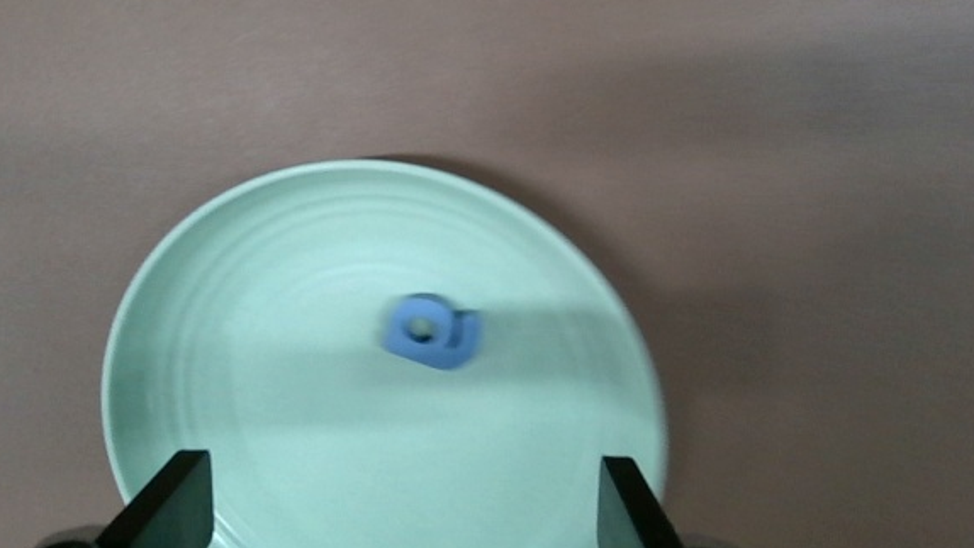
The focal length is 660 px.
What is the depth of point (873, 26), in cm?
20.9
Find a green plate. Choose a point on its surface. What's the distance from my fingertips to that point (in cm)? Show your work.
Where the fingertips would meet: at (406, 488), depth ≈ 16.4 cm
Green plate: at (406, 499), depth ≈ 25.5 cm
Ahead = object depth - fingertip depth = 25.5 - 16.4 = 9.1 cm
Right of the fingertips ≈ -0.6 cm
Down from the fingertips ≈ 3.9 cm
Straight-line distance = √(ahead² + right² + down²) = √(9.1² + (-0.6)² + 3.9²) = 9.9 cm
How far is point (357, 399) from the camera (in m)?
0.250
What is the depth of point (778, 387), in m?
0.236
